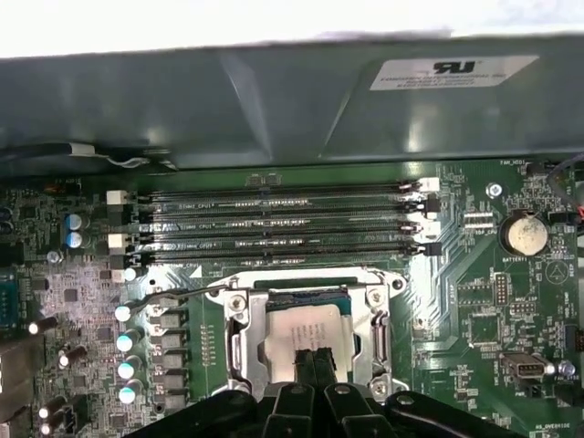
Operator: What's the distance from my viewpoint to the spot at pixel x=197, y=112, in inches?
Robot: ~4.1 in.
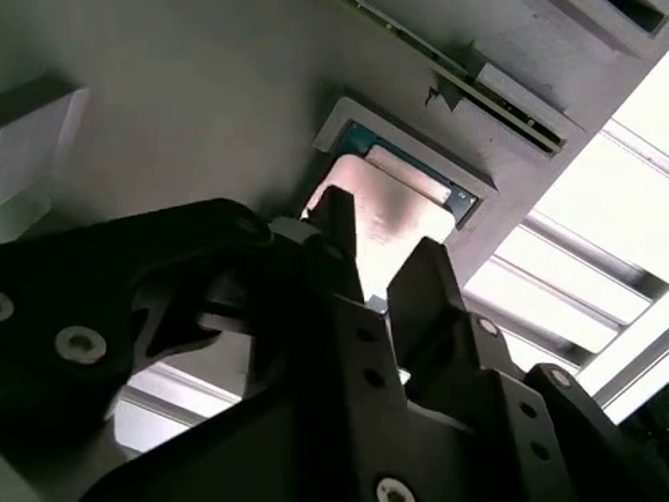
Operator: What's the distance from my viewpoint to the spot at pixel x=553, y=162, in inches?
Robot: ~6.8 in.
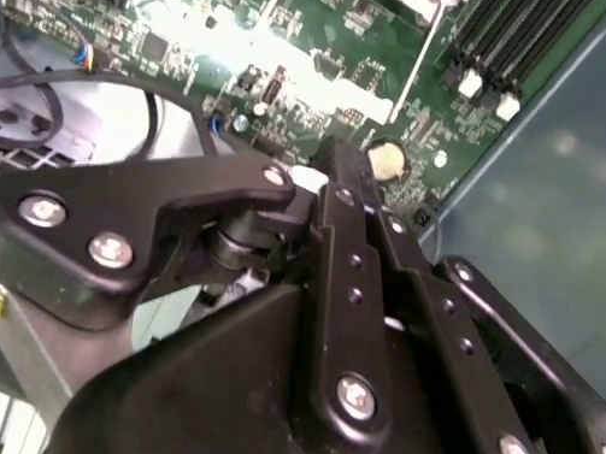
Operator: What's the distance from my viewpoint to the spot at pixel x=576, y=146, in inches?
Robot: ~7.1 in.
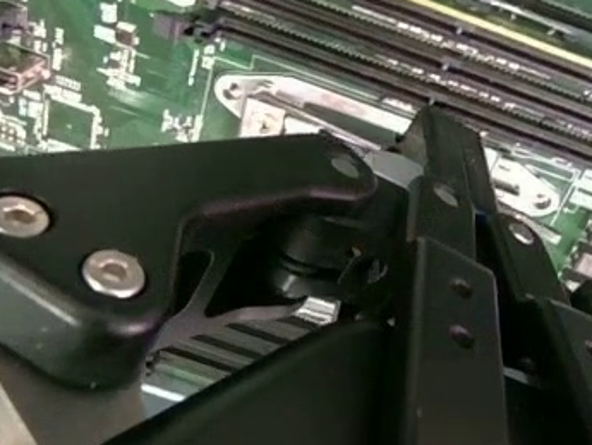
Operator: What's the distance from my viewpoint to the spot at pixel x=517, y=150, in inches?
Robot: ~7.4 in.
